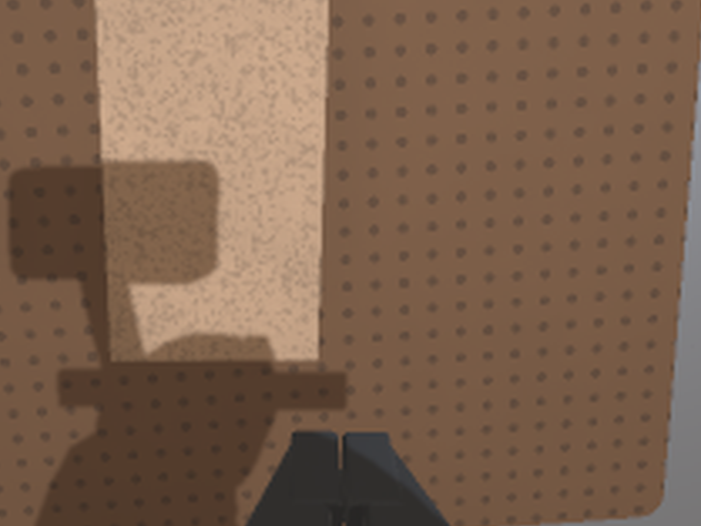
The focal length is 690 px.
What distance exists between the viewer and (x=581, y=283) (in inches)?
16.59

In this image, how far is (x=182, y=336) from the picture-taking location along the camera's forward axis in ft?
1.113

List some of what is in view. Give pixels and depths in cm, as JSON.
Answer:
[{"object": "box", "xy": [212, 159], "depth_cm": 31.0}]

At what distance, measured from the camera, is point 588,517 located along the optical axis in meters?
0.481

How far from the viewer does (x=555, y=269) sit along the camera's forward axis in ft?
1.366

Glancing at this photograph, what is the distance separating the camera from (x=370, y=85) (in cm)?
36.5

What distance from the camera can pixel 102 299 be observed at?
15.37 inches
